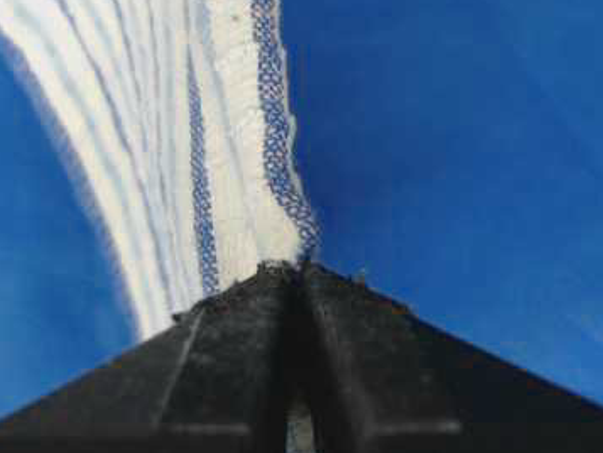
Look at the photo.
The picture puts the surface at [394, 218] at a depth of thirty-two centimetres.
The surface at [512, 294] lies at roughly thirty-two centimetres from the camera.
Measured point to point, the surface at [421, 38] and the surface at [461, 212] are six centimetres apart.
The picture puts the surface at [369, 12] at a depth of thirty-four centimetres.
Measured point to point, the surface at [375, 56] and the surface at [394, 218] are five centimetres apart.
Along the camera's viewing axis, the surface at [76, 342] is thirty centimetres out.
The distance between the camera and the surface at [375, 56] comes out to thirty-three centimetres.
